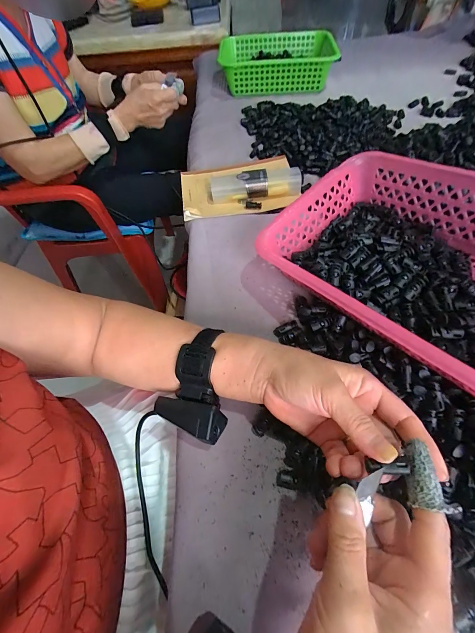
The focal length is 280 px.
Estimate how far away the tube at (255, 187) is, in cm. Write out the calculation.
Opposite edges: (210, 190), (302, 179)
True size ≈ 16.1 cm
Apparent size = √((302 - 210)² + (190 - 179)²) = 93 px
Distance from the camera = focal length × true size / apparent size = 280 × 16.1 / 93 = 48.5 cm
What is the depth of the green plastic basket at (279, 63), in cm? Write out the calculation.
Opposite edges: (217, 62), (340, 55)
True size ≈ 32.8 cm
Apparent size = √((340 - 217)² + (62 - 55)²) = 123 px
Distance from the camera = focal length × true size / apparent size = 280 × 32.8 / 123 = 74.7 cm
